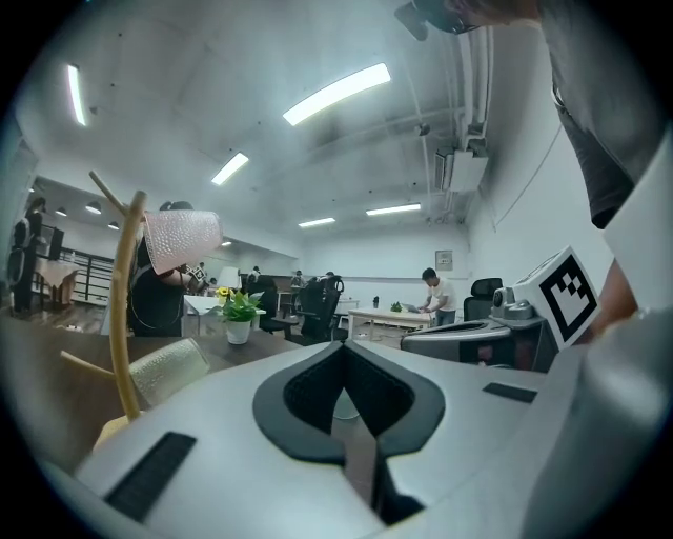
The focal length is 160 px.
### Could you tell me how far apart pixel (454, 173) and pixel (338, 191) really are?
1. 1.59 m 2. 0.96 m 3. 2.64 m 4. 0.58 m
3. 2.64 m

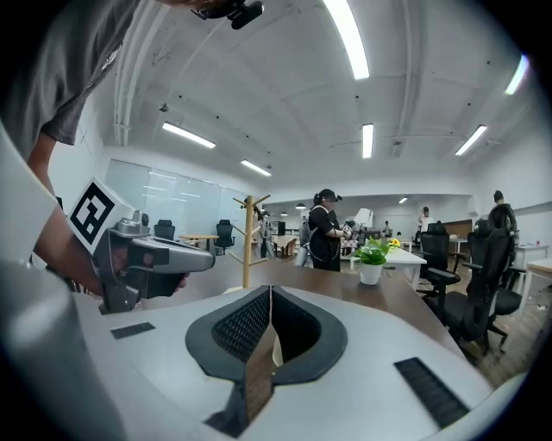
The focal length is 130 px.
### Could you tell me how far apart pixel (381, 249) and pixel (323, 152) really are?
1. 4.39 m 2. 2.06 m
1. 4.39 m

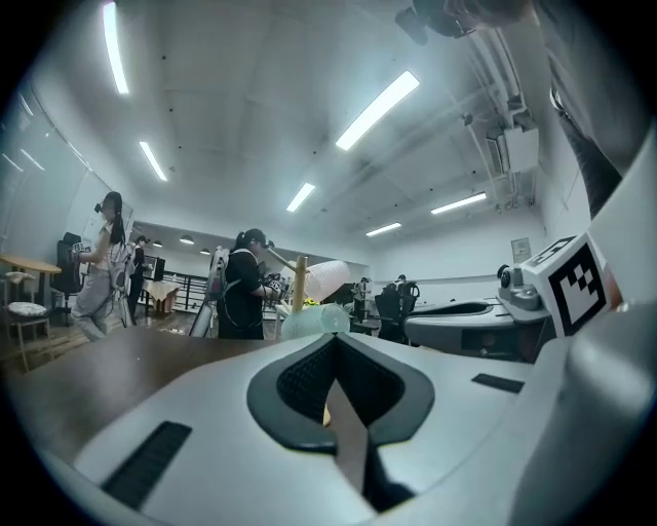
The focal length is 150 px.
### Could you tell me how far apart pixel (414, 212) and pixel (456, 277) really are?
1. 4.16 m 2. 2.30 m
2. 2.30 m

